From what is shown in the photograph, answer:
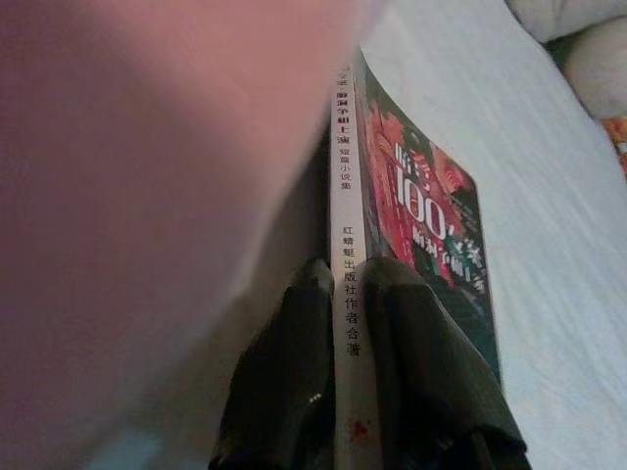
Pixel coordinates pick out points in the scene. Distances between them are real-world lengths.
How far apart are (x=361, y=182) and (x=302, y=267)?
0.137 feet

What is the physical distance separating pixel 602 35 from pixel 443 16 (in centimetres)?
63.4

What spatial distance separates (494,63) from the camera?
0.470 metres

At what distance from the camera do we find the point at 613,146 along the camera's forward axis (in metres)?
0.838

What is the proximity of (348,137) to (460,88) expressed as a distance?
0.874 feet

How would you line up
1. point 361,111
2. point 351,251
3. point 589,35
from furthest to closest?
1. point 589,35
2. point 361,111
3. point 351,251

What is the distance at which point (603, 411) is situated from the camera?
0.894 feet

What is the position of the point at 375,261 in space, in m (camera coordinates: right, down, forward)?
(0.014, 0.006, 0.096)

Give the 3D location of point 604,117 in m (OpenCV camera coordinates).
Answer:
(0.621, -0.259, 0.850)

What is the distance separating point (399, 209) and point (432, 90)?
0.184 m

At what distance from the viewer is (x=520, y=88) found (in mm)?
506

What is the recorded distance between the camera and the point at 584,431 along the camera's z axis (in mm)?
243

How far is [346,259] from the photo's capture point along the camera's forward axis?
10.0 centimetres

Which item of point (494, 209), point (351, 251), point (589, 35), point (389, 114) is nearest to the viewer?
point (351, 251)

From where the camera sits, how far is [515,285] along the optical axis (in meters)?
0.259

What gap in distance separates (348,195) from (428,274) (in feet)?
0.217

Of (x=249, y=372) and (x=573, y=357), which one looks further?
(x=573, y=357)

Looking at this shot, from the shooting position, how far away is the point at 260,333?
0.072m

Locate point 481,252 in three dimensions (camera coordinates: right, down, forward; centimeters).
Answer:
(8.9, 0.8, 21.3)

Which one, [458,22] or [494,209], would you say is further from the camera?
[458,22]

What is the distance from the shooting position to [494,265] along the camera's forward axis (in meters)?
0.249

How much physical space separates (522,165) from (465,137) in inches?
4.24

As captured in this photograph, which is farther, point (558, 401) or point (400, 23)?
point (400, 23)
